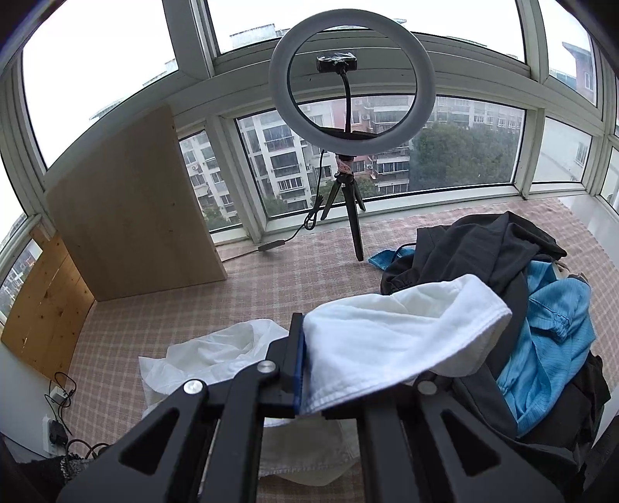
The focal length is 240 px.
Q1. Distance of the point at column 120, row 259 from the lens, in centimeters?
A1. Close to 48 centimeters.

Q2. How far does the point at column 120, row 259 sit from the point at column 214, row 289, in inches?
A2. About 11 inches, straight-line.

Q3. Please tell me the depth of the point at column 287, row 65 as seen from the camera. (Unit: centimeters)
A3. About 26 centimeters.

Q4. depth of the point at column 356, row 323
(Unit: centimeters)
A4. Roughly 10 centimeters.

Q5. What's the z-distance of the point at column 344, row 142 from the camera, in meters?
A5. It's about 0.36 meters away.

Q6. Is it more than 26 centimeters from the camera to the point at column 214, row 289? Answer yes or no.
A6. yes

